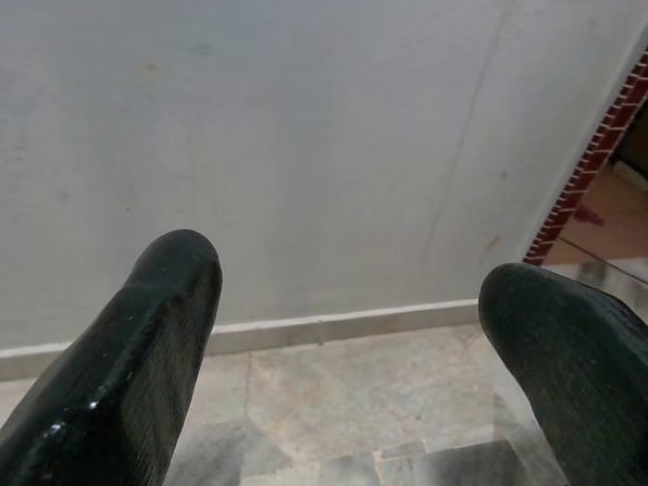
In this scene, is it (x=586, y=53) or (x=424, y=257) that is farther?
(x=424, y=257)

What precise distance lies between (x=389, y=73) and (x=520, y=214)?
49.9 centimetres

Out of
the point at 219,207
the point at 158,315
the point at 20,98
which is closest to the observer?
the point at 158,315

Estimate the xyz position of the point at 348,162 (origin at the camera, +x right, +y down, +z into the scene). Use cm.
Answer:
(4.3, -14.6, 80.3)

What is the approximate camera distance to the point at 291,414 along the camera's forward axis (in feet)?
3.082

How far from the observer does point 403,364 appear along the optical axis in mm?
1081

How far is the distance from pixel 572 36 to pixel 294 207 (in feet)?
1.901

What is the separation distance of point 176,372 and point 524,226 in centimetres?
109.5

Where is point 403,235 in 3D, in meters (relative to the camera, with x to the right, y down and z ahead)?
(0.170, -0.017, 0.951)

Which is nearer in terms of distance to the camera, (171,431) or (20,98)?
(171,431)

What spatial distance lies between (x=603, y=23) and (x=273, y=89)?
601 millimetres

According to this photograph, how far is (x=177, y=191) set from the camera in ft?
2.431

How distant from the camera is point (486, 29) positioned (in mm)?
720

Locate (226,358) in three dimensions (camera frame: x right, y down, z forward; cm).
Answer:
(-22.3, 26.2, 101.3)

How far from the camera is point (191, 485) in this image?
2.667 feet

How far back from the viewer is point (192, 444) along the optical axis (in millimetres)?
864

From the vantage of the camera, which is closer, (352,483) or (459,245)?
(352,483)

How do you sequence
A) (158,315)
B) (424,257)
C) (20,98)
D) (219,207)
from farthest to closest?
(424,257) > (219,207) > (20,98) > (158,315)

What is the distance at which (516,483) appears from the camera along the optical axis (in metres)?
0.905

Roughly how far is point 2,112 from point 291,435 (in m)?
0.745

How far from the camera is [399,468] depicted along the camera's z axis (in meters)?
0.892

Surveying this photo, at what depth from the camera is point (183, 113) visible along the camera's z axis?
664 millimetres

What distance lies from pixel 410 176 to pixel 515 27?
0.995 ft
